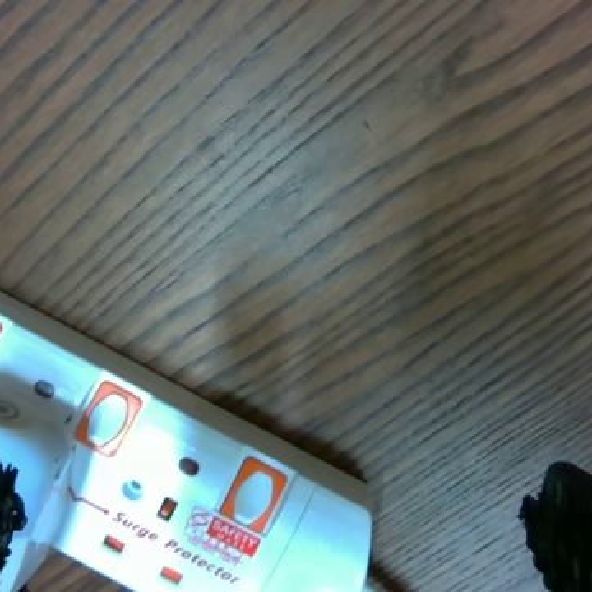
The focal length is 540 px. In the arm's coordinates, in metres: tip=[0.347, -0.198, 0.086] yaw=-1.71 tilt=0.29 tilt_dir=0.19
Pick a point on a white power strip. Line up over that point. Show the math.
White power strip: pixel (194, 507)
Spot straight below the gripper: (310, 350)
Offset right in the picture ≈ -0.035 m
Offset up in the picture ≈ -0.046 m
Picture right, in the arm's axes = (cos(yaw), sin(yaw)) = (cos(-1.71), sin(-1.71)) = (-0.139, -0.990)
Picture up, in the arm's axes = (-sin(yaw), cos(yaw)) = (0.990, -0.139)
Move = offset right × picture right + offset up × picture up = -0.035 × (-0.139, -0.990) + (-0.046) × (0.990, -0.139) = (-0.041, 0.041) m
New position = tip + move = (0.347, -0.198) + (-0.041, 0.041) = (0.306, -0.157) m
Length of the move = √((-0.041)² + 0.041²) = 0.058 m
Lined up to begin with (within 0.02 m)? 0.058 ≥ 0.02, so no
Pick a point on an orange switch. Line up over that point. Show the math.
Orange switch: pixel (260, 482)
Spot straight below the gripper: (310, 350)
Offset right in the picture ≈ -0.014 m
Offset up in the picture ≈ -0.039 m
Picture right, in the arm's axes = (cos(yaw), sin(yaw)) = (cos(-1.71), sin(-1.71)) = (-0.139, -0.990)
Picture up, in the arm's axes = (-sin(yaw), cos(yaw)) = (0.990, -0.139)
Move = offset right × picture right + offset up × picture up = -0.014 × (-0.139, -0.990) + (-0.039) × (0.990, -0.139) = (-0.037, 0.019) m
New position = tip + move = (0.347, -0.198) + (-0.037, 0.019) = (0.310, -0.179) m
Length of the move = √((-0.037)² + 0.019²) = 0.042 m
Lined up to begin with (within 0.02 m)? 0.042 ≥ 0.02, so no
